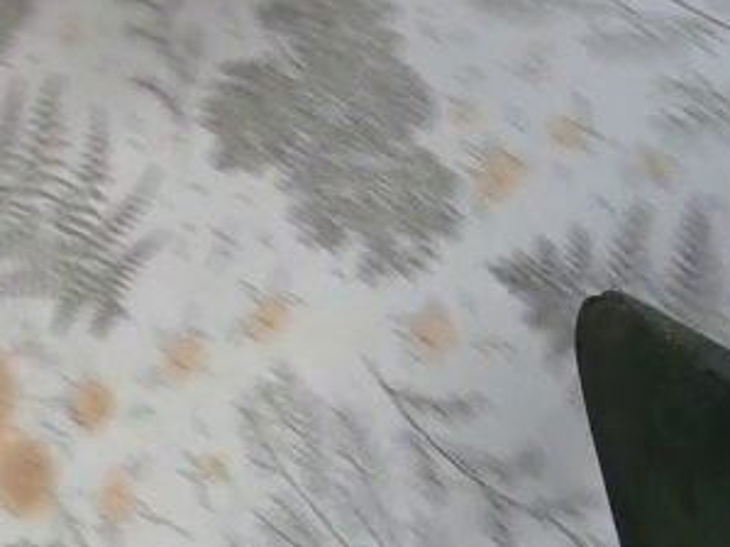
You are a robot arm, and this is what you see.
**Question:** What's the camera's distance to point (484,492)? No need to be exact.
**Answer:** The depth is 13 in.

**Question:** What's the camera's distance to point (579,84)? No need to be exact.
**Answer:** The depth is 14 in.

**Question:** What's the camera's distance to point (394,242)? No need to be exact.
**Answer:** The depth is 15 in.

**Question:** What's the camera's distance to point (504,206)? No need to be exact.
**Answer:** The depth is 14 in.

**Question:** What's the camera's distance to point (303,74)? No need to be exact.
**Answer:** The depth is 16 in.

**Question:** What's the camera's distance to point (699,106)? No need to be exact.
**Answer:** The depth is 14 in.

